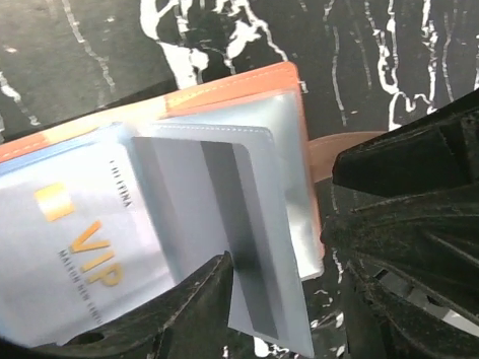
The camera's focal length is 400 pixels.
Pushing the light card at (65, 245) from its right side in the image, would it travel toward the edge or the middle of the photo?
The edge.
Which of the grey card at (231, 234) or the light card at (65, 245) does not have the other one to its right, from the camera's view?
The grey card.
